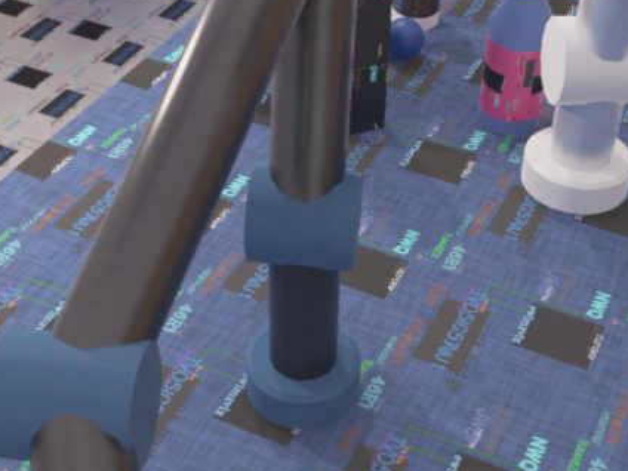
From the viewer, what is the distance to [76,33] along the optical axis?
2.516m

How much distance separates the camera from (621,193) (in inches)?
37.52

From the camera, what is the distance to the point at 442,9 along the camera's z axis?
4.024 feet

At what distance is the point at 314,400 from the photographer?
2.469 feet

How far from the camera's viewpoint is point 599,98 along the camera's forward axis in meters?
0.892

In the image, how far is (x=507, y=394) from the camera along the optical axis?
0.801m
